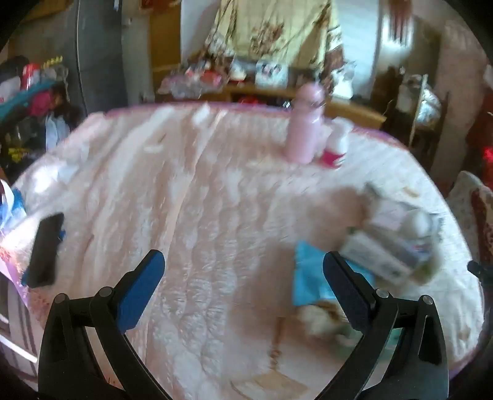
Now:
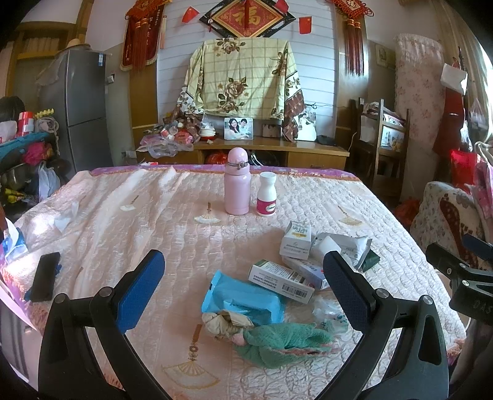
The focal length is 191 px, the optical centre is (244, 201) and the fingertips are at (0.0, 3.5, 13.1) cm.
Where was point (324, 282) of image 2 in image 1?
[420, 263]
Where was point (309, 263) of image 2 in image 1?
[400, 237]
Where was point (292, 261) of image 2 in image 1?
[382, 232]
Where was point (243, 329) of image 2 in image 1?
[349, 326]
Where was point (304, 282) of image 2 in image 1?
[397, 260]
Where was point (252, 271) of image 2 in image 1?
[348, 243]
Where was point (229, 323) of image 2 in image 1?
[334, 319]
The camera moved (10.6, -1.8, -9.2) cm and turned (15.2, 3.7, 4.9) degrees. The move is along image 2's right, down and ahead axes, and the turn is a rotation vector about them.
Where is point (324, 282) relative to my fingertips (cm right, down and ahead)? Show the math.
Same point in image 1: (420, 263)
Lens distortion: too large to triangulate
Estimated depth ≈ 23.3 cm
Right of the camera ≈ 11.4 cm
Down from the camera ≈ 11.5 cm
From the fingertips = (right, down, depth) − fingertips = (11.4, 11.5, 23.3) − (0.0, 3.5, 13.1) = (11.4, 8.0, 10.2) cm
If I closed now, would that point be between the fingertips? no
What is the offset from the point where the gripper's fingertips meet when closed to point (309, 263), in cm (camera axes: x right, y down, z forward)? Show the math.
Same point in image 1: (400, 237)
Lens distortion: too large to triangulate
Estimated depth ≈ 28.5 cm
Right of the camera ≈ 10.7 cm
Down from the camera ≈ 10.2 cm
From the fingertips = (right, down, depth) − fingertips = (10.7, 10.2, 28.5) − (0.0, 3.5, 13.1) = (10.7, 6.7, 15.4) cm
If I closed now, would that point be between the fingertips? no
